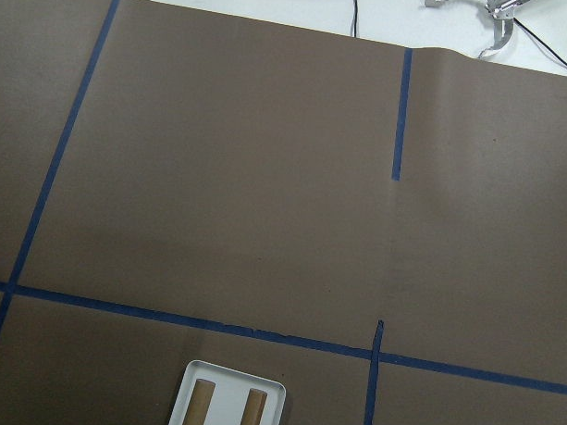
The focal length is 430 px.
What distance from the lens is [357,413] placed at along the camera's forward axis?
1.464 feet

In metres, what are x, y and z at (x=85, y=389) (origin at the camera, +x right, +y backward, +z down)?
(-0.204, -0.443, 0.182)

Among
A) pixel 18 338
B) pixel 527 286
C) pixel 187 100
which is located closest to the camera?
pixel 18 338

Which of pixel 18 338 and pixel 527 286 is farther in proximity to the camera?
pixel 527 286

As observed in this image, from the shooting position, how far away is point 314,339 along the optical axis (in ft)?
1.529

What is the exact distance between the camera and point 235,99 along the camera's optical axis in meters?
0.545

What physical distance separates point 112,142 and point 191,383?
0.295 metres

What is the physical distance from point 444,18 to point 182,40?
1.458 ft

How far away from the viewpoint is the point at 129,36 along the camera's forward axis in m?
0.566

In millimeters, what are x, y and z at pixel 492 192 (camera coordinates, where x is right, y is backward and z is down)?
(255, -524, -25)

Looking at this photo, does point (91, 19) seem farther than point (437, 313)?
Yes

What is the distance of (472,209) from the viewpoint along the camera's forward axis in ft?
1.693

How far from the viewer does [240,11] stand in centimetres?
70.5

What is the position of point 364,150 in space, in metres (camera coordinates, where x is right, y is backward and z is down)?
(0.101, -0.532, -0.077)

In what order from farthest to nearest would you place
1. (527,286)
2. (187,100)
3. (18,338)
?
(187,100)
(527,286)
(18,338)

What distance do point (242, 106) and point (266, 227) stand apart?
15.9cm

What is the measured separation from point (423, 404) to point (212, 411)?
0.220 metres

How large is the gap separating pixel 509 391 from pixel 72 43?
66.7cm

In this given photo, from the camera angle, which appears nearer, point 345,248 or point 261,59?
point 345,248

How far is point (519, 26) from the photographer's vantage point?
72.9 cm

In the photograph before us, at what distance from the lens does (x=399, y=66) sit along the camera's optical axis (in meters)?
0.569

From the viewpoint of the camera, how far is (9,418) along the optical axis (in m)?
0.431

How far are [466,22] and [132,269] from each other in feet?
2.158
